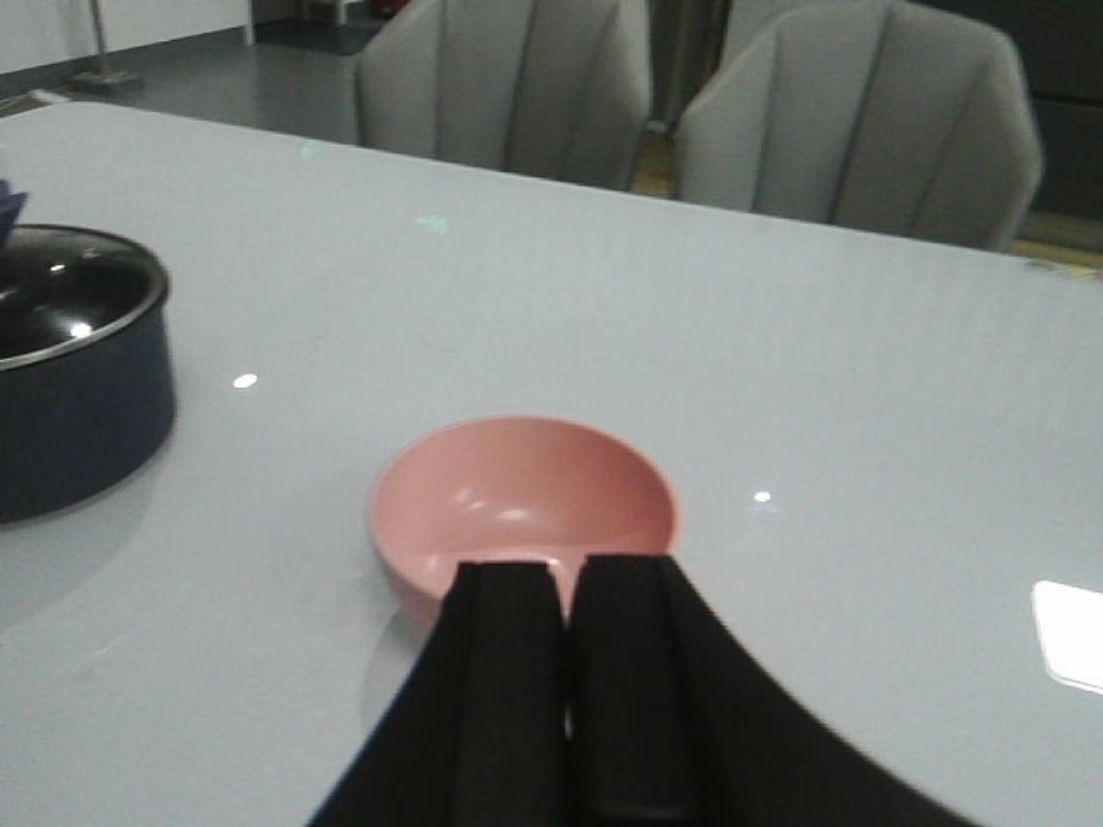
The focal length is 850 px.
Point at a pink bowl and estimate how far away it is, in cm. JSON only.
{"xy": [488, 490], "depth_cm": 41.0}
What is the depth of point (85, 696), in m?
0.338
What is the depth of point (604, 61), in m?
1.277
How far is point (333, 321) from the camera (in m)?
0.620
